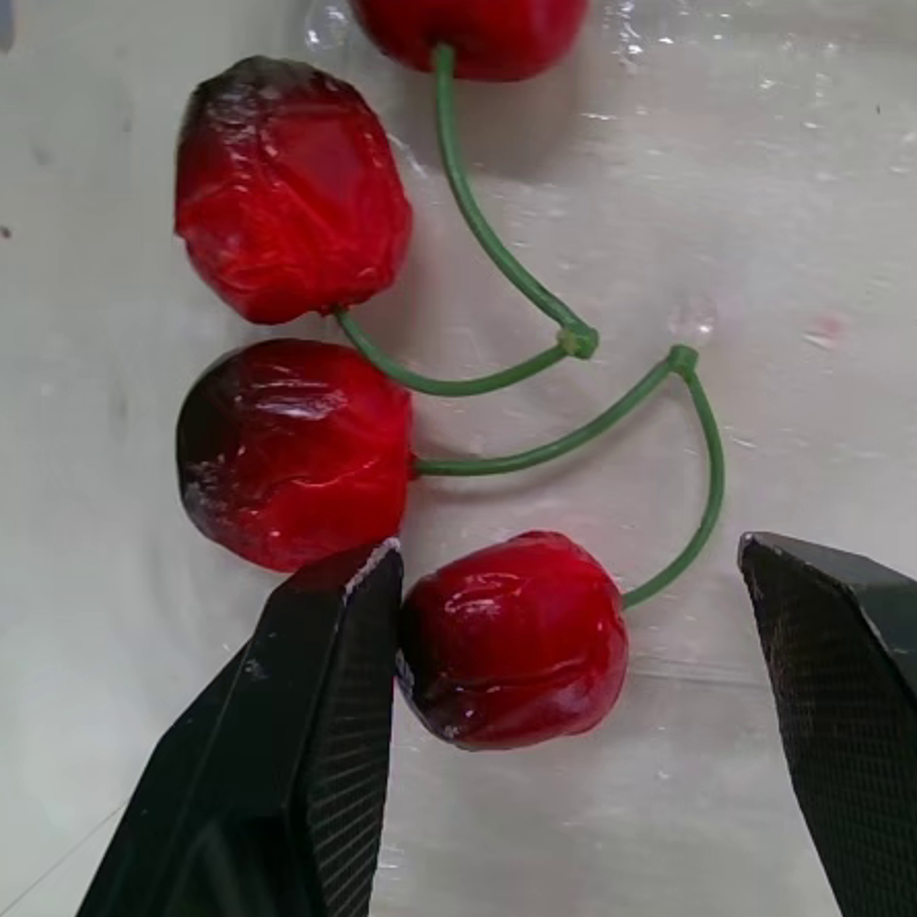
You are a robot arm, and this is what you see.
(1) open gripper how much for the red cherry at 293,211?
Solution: 2.6cm wide.
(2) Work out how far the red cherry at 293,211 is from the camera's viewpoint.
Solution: The camera is 8.8cm from the red cherry at 293,211.
